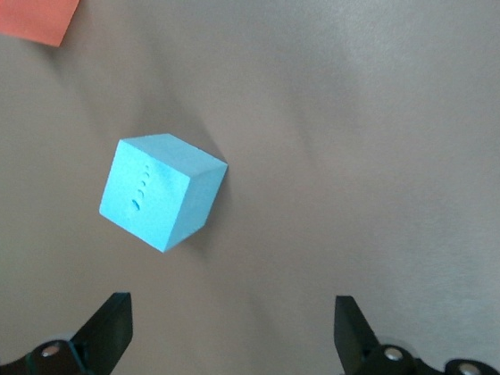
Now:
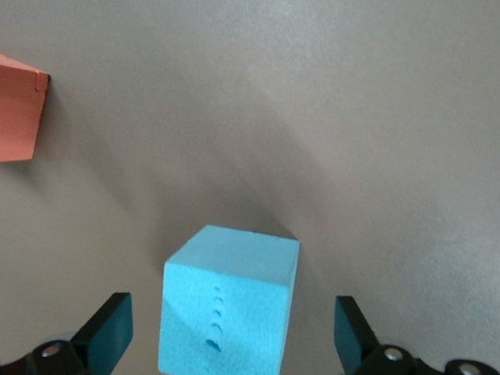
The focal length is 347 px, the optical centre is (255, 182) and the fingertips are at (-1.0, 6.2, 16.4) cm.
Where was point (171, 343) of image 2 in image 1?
[110, 195]
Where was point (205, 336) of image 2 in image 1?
[132, 196]
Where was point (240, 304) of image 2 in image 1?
[158, 181]
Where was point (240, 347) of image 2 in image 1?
[152, 210]
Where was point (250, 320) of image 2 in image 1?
[162, 193]
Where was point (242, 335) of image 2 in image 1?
[155, 201]
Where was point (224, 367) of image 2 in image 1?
[139, 220]
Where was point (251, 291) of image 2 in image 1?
[167, 173]
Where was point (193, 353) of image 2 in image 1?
[122, 205]
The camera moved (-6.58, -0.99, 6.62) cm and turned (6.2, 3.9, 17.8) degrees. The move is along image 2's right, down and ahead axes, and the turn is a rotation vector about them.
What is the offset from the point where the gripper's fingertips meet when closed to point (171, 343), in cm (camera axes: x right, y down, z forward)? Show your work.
Same point in image 1: (110, 195)
Lens distortion: small
Without the rotation = (110, 195) rotated by (-6.2, -3.9, -17.8) degrees = (96, 283)
Parallax in x = 96 - 171 = -75 px
Pixels from centre = 96 - 255 = -159 px
Depth = (focal length * move right - pixels from centre * move ahead) / parallax = (347 * (-6.58) - (-159) * 6.62) / (-75) = (-2283.26 - (-1052.58)) / (-75) = -1230.68 / (-75) = 16.4 cm
Right of the camera = (x - centre x) * depth / focal length = (171 - 255) * 16.4 / 347 = -4.0 cm
Down from the camera = (y - centre y) * depth / focal length = (343 - 182) * 16.4 / 347 = 7.6 cm
From the fingertips = (right, down, depth) - fingertips = (-4.0, 7.6, 16.4) - (-1.0, 6.2, 16.4) = (-3.0, 1.4, 0.0) cm
Is that point where the fingertips would close? maybe
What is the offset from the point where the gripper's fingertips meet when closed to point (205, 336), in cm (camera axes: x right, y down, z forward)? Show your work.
Same point in image 1: (132, 196)
Lens distortion: small
Without the rotation = (132, 196) rotated by (-6.2, -3.9, -17.8) degrees = (119, 277)
Parallax in x = 119 - 205 = -86 px
Pixels from centre = 119 - 255 = -136 px
Depth = (focal length * move right - pixels from centre * move ahead) / parallax = (347 * (-6.58) - (-136) * 6.62) / (-86) = (-2283.26 - (-900.32)) / (-86) = -1382.94 / (-86) = 16.1 cm
Right of the camera = (x - centre x) * depth / focal length = (205 - 255) * 16.1 / 347 = -2.3 cm
Down from the camera = (y - centre y) * depth / focal length = (336 - 182) * 16.1 / 347 = 7.1 cm
From the fingertips = (right, down, depth) - fingertips = (-2.3, 7.1, 16.1) - (-1.0, 6.2, 16.4) = (-1.3, 0.9, -0.3) cm
Is that point where the fingertips would close? yes
